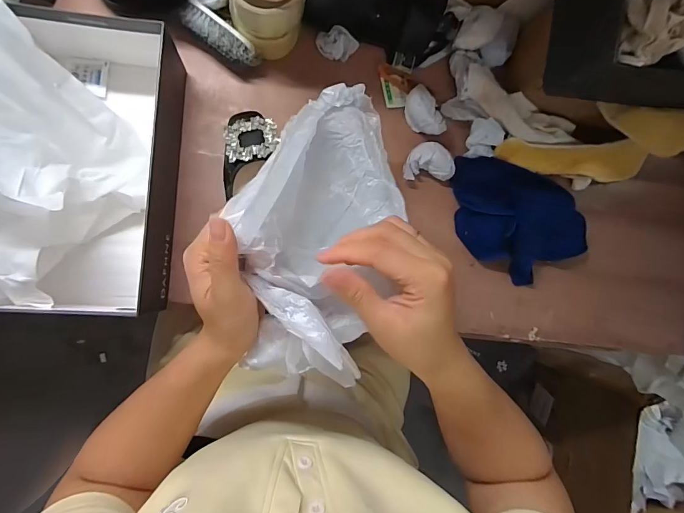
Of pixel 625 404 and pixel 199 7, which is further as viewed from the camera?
pixel 625 404

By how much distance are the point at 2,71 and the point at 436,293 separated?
38.9cm

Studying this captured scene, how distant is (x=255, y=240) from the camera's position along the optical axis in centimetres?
24.7

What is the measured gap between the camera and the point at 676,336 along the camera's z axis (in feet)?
1.805

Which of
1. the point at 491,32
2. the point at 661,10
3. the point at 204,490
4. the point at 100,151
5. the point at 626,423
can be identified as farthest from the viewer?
the point at 626,423

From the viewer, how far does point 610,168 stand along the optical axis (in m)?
0.540

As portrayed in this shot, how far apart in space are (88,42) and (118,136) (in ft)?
0.581

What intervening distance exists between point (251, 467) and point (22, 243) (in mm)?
295

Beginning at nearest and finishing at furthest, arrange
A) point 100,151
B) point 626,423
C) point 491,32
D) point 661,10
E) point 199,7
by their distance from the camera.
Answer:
point 661,10
point 100,151
point 199,7
point 491,32
point 626,423

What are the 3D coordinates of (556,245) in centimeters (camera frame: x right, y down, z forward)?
(27.7, -1.4, 50.2)

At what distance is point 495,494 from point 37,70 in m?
0.558

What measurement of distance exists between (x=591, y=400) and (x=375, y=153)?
971mm

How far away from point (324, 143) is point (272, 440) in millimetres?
289

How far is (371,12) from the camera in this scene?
60.2cm

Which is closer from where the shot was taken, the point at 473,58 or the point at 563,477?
the point at 473,58

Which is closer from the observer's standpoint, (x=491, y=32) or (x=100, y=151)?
(x=100, y=151)

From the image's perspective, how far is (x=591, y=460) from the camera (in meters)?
0.970

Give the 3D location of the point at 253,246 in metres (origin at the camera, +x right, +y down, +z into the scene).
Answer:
(-0.059, -0.007, 0.247)

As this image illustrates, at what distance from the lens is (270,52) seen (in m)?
0.458

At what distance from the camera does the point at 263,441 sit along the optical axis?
32.9cm

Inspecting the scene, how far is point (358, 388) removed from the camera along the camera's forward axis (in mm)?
517

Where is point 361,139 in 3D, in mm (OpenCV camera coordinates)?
(19, -116, 373)

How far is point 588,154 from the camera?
526 mm
